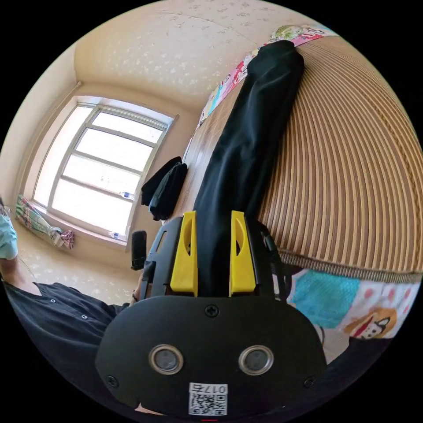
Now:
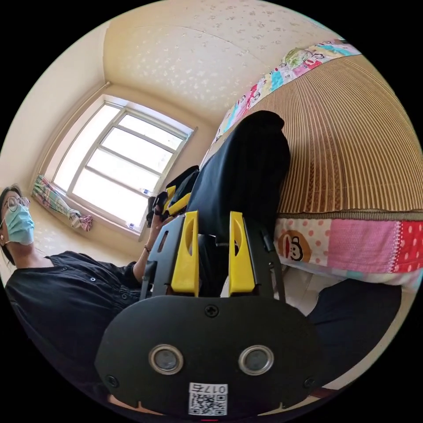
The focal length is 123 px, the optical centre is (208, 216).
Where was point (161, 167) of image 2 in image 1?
[141, 164]
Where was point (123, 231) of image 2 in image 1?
[107, 242]
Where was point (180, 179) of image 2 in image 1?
[161, 174]
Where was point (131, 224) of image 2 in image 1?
[116, 234]
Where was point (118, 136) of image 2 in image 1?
[94, 137]
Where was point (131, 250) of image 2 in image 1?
[119, 262]
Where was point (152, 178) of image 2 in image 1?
[133, 178]
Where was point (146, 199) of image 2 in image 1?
[128, 203]
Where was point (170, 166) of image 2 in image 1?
[151, 162]
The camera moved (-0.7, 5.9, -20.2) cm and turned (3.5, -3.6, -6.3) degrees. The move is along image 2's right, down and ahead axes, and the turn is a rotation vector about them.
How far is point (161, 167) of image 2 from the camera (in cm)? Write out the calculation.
Match in image 1: (141, 164)
Lens distortion: too large to triangulate
Estimated depth ≈ 176.6 cm
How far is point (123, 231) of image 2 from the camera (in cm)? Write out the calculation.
Match in image 1: (107, 242)
Lens distortion: too large to triangulate
Estimated depth ≈ 141.4 cm
